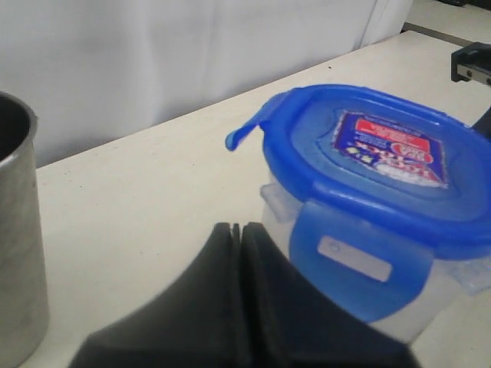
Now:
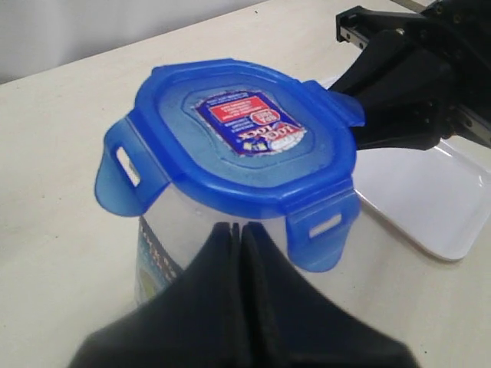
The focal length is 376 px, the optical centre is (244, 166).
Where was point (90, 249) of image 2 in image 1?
hidden
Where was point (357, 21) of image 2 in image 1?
[477, 58]
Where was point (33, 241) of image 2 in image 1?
[133, 299]
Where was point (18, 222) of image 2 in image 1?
[119, 279]
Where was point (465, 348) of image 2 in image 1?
out of view
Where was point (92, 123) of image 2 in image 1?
[183, 179]
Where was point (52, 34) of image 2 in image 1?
[147, 98]
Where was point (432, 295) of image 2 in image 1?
out of view
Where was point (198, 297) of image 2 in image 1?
on the gripper
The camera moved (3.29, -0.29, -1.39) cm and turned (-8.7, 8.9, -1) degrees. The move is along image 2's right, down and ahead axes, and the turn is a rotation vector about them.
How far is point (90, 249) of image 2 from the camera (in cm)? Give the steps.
Same point in image 1: hidden, so can't triangulate
Estimated depth ≈ 28.5 cm
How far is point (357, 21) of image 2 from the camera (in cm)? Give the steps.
Same point in image 1: (477, 58)
Lens distortion: small
Corrected for the turn = (477, 58) rotated by (8.7, -8.9, 1) degrees = (415, 8)
Parallax in x = 415 − 357 = 58 px
Pixels from centre = 415 − 244 = 171 px
Depth = (focal length × move right − pixels from centre × move ahead) / parallax = (376 × 3.29 − 171 × (-1.39)) / 58 = (1237.04 − (-237.69)) / 58 = 1474.73 / 58 = 25.4 cm
